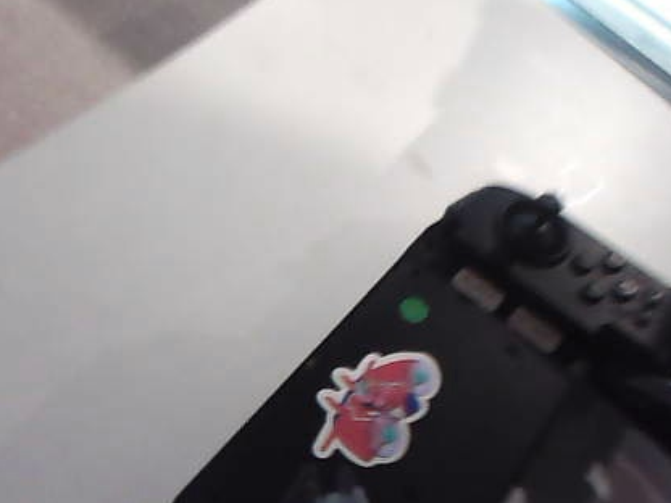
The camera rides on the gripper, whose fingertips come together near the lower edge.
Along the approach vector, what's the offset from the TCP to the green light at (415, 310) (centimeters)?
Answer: 16.2 cm.
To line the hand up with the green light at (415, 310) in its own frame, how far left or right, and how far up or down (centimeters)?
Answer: 1.6 cm to the right, 9.4 cm down.
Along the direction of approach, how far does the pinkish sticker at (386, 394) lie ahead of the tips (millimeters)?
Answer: 130 mm.
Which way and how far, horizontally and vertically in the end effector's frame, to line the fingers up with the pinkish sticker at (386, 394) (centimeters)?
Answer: 0.5 cm to the right, 10.6 cm down.
